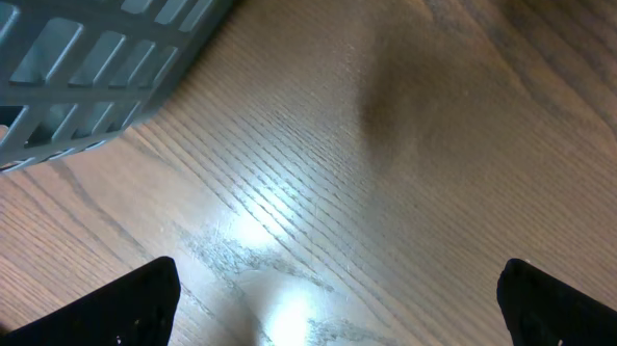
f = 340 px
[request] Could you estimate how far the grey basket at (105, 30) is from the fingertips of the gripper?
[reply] My estimate: 5 in.
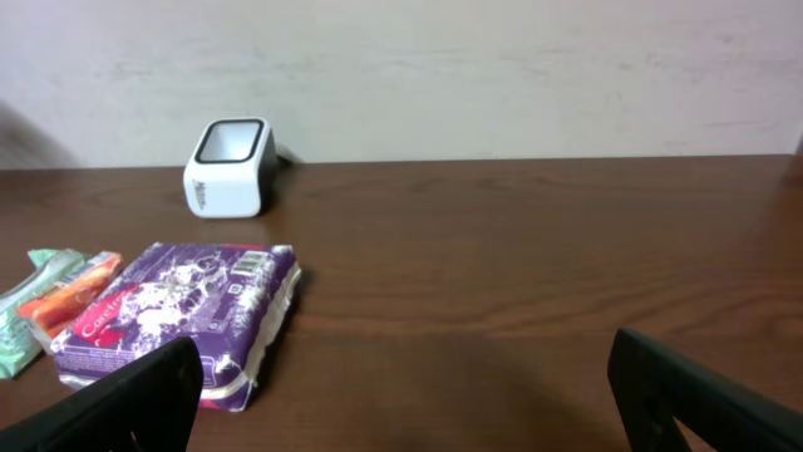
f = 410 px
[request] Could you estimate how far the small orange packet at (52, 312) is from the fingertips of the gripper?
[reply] My estimate: 12 in.
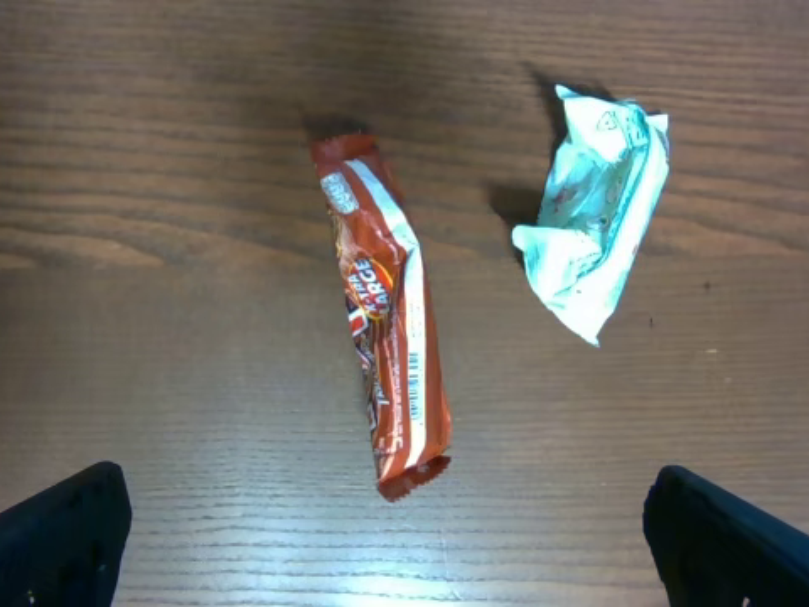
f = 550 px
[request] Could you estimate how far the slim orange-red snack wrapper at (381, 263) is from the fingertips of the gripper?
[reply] My estimate: 7 in.
